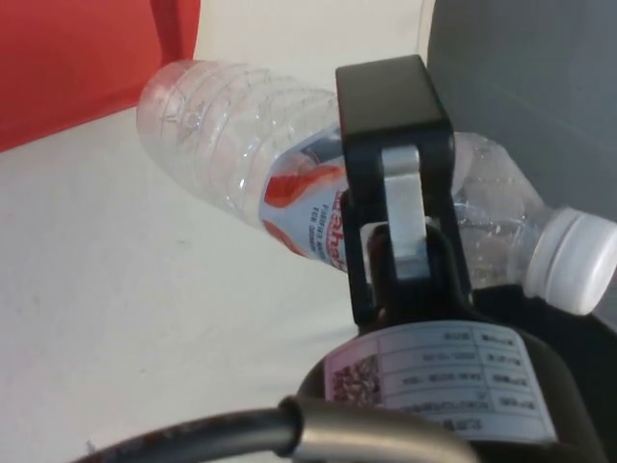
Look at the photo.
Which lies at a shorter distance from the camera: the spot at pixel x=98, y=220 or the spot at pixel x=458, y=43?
spot at pixel x=98, y=220
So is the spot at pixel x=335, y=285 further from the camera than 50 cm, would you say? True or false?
True
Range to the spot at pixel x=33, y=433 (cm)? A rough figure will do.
59
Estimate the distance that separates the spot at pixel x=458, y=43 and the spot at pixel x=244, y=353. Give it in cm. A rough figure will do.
103
